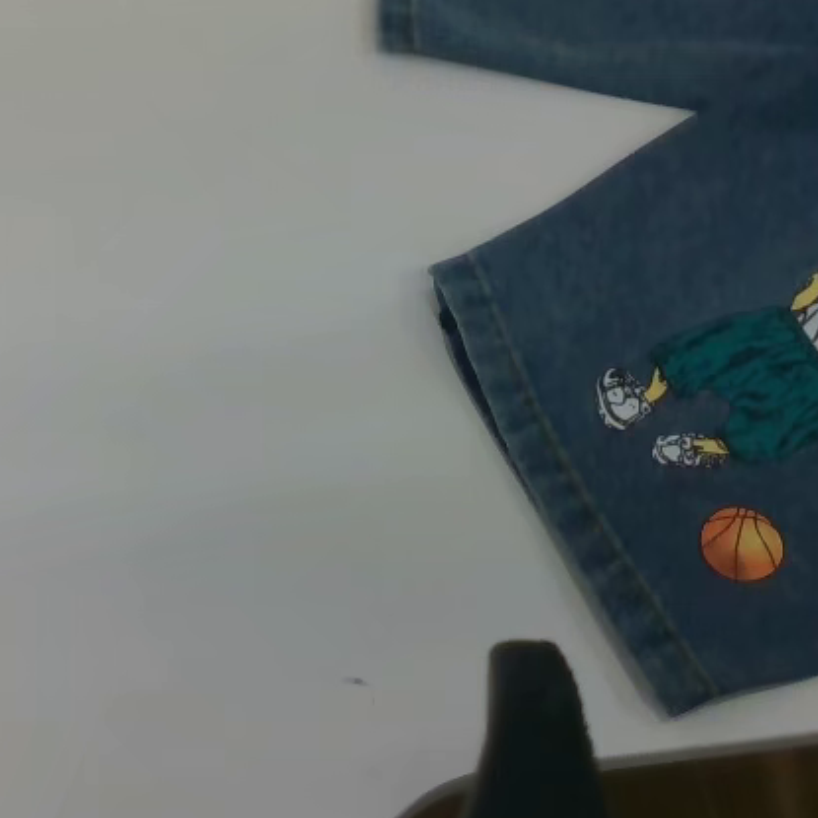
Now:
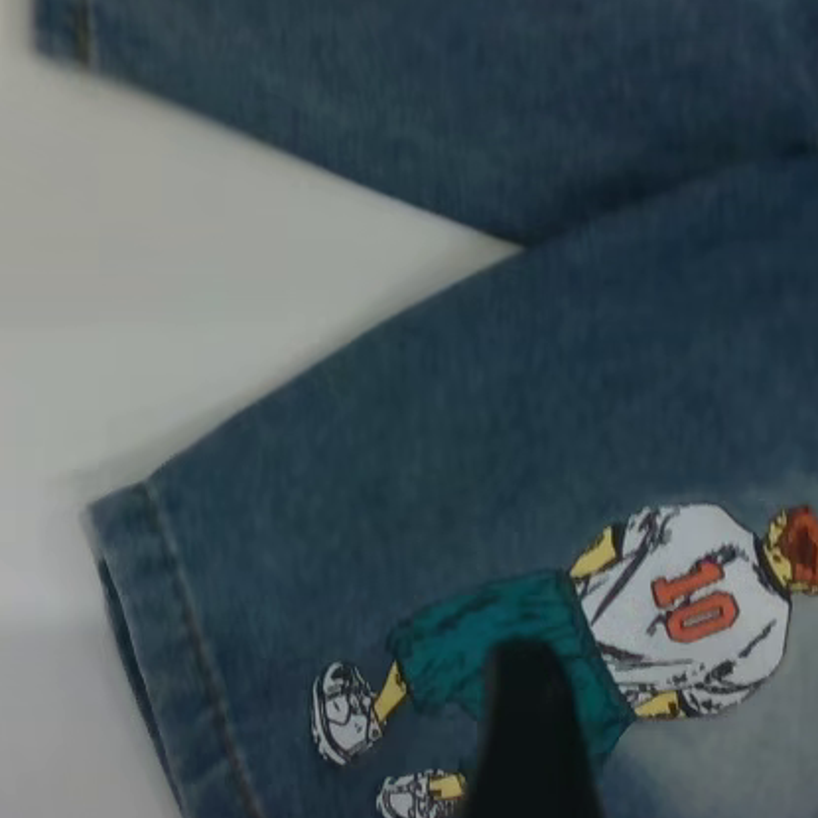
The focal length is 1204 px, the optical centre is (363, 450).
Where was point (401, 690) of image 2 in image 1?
[663, 386]
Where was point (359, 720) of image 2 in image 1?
[633, 401]
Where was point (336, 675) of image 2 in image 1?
[612, 375]
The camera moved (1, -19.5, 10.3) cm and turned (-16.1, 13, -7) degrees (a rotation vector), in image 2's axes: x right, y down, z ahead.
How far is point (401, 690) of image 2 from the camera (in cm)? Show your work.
Match in image 1: (663, 386)
Lens distortion: small
With the camera's turn undone = (663, 386) rotated by (16.1, -13, 7) degrees = (418, 61)
Disparity in y = 61 - 690 = -629 px
Pixels from centre = 61 - 450 = -389 px
Depth = (focal length × move down - pixels from centre × move ahead) / disparity = (1204 × (-19.5) - (-389) × 10.3) / (-629) = (-23478 - (-4006.7)) / (-629) = -19471.3 / (-629) = 31.0 cm
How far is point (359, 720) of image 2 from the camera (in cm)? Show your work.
Match in image 1: (633, 401)
Lens distortion: small
With the camera's turn undone = (633, 401) rotated by (16.1, -13, 7) degrees = (386, 72)
Disparity in y = 72 - 720 = -648 px
Pixels from centre = 72 - 450 = -378 px
Depth = (focal length × move down - pixels from centre × move ahead) / disparity = (1204 × (-19.5) - (-378) × 10.3) / (-648) = (-23478 - (-3893.4)) / (-648) = -19584.6 / (-648) = 30.2 cm
